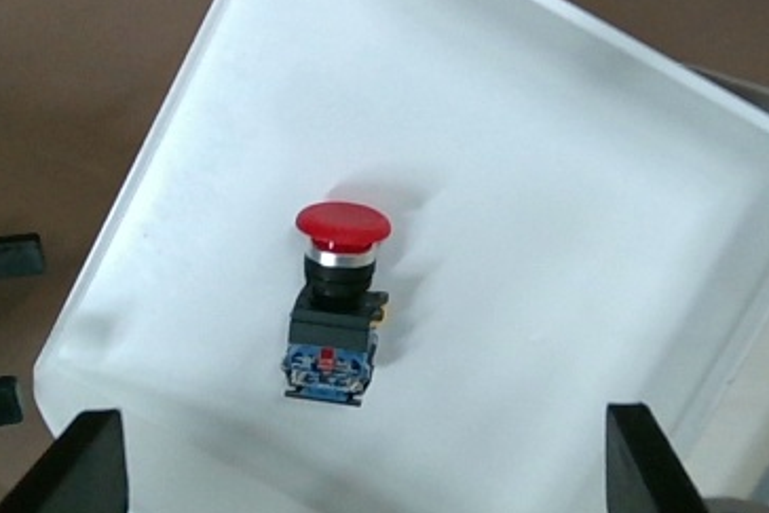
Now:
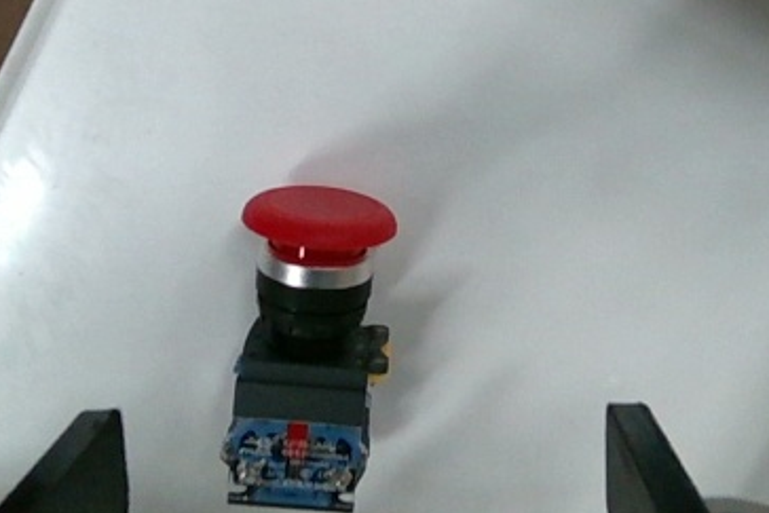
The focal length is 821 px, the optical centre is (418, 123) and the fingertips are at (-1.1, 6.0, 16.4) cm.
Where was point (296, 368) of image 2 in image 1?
[327, 315]
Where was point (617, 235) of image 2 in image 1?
[541, 239]
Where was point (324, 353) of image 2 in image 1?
[344, 307]
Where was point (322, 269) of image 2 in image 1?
[343, 255]
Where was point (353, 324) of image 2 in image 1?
[363, 290]
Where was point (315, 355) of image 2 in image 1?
[339, 308]
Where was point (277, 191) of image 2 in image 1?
[318, 205]
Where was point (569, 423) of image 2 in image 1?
[508, 360]
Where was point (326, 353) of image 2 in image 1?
[345, 307]
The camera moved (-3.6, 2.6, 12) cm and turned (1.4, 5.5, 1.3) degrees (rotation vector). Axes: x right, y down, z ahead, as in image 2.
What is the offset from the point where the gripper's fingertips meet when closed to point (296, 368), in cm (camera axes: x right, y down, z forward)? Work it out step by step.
Same point in image 1: (327, 315)
Lens distortion: small
With the camera's turn undone = (327, 315) rotated by (-1.4, -5.5, -1.3) degrees = (250, 342)
Parallax in x = 250 - 296 = -46 px
Pixels from centre = 250 - 418 = -168 px
Depth = (focal length × move right - pixels from centre × move ahead) / parallax = (821 × (-3.6) - (-168) × 12) / (-46) = (-2955.6 - (-2016)) / (-46) = -939.6 / (-46) = 20.4 cm
Right of the camera = (x - centre x) × depth / focal length = (296 - 418) × 20.4 / 821 = -3.0 cm
Down from the camera = (y - centre y) × depth / focal length = (368 - 123) × 20.4 / 821 = 6.1 cm
From the fingertips = (right, down, depth) - fingertips = (-3.0, 6.1, 20.4) - (-1.1, 6.0, 16.4) = (-1.9, 0.1, 4.0) cm
Would closing now pinch that exact spot? no
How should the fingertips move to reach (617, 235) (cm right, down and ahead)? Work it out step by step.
Same point in image 1: (541, 239)
Lens distortion: small
With the camera's turn undone = (541, 239) rotated by (-1.4, -5.5, -1.3) degrees = (464, 256)
Parallax in x = 464 - 617 = -153 px
Pixels from centre = 464 - 418 = 46 px
Depth = (focal length × move right - pixels from centre × move ahead) / parallax = (821 × (-3.6) - 46 × 12) / (-153) = (-2955.6 - 552) / (-153) = -3507.6 / (-153) = 22.9 cm
Right of the camera = (x - centre x) × depth / focal length = (617 - 418) × 22.9 / 821 = 5.6 cm
Down from the camera = (y - centre y) × depth / focal length = (235 - 123) × 22.9 / 821 = 3.1 cm
From the fingertips = (right, down, depth) - fingertips = (5.6, 3.1, 22.9) - (-1.1, 6.0, 16.4) = (6.7, -2.9, 6.5) cm
Would closing now pinch that exact spot? no
